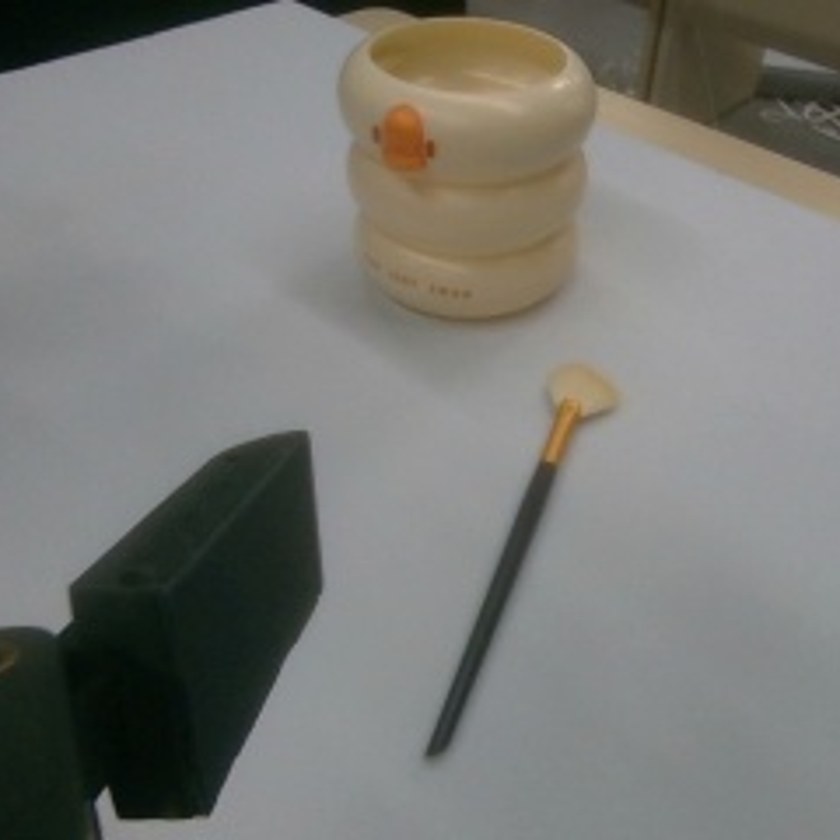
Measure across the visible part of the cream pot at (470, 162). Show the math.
Real span ≈ 9.8 cm
Opposite edges: (348, 169), (586, 169)
Apparent span = 586 − 348 = 238 px
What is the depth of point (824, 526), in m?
0.273
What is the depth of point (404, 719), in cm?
21.5
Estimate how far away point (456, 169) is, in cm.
28.4
